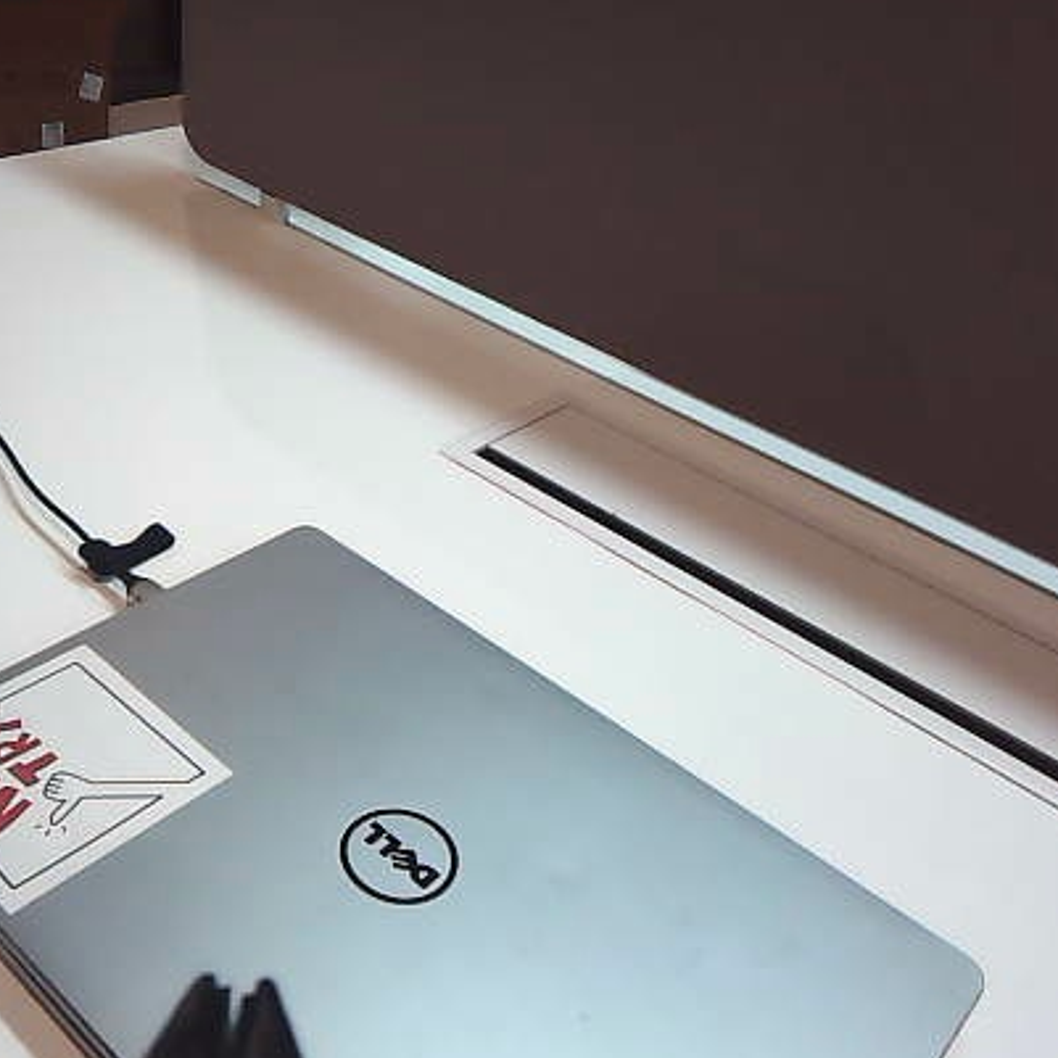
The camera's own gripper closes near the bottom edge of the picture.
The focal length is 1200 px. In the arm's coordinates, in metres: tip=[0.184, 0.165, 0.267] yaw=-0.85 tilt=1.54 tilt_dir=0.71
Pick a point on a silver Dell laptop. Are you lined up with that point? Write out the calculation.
Silver Dell laptop: at (563, 974)
Where the gripper would land if it went straight down: below the image
Gap right in the image: about 0.106 m
Gap up in the image: about 0.185 m
Image right, in the arm's axes = (cos(yaw), sin(yaw)) = (cos(-0.85), sin(-0.85)) = (0.660, -0.751)
Image up, in the arm's axes = (-sin(yaw), cos(yaw)) = (0.751, 0.660)
Move = gap right * image right + gap up * image up = 0.106 * (0.660, -0.751) + 0.185 * (0.751, 0.660) = (0.209, 0.042) m
Goal = tip + move = (0.184, 0.165) + (0.209, 0.042) = (0.393, 0.207) m
Distance to move = sqrt(0.209^2 + 0.042^2) = 0.213 m
Lined up (within 0.02 m)? 0.213 >= 0.02, so no
